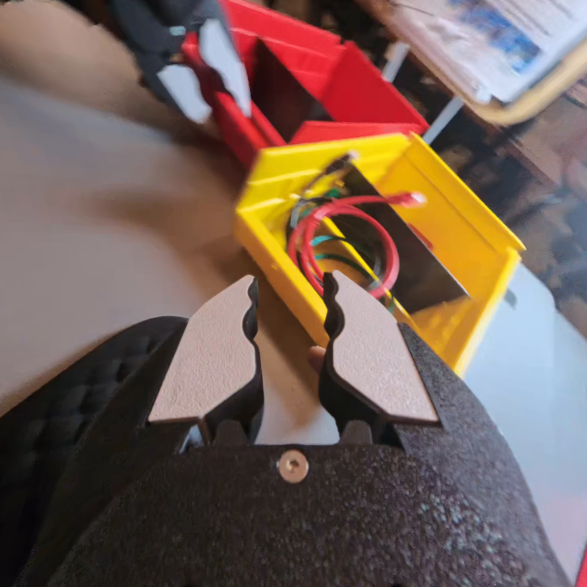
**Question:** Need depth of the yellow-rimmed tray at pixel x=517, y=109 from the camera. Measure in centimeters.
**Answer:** 37.1 centimetres

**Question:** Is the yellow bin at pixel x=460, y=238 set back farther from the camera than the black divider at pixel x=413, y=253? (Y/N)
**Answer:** Y

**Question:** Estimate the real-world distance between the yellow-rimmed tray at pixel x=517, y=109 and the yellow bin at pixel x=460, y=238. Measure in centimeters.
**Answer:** 22.3 centimetres

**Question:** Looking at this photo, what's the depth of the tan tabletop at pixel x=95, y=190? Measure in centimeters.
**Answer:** 22.9 centimetres

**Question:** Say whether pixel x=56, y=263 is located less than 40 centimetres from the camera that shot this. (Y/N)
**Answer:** Y

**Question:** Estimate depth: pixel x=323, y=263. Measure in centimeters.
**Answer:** 30.2 centimetres

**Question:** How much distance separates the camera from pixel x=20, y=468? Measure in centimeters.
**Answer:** 12.4 centimetres

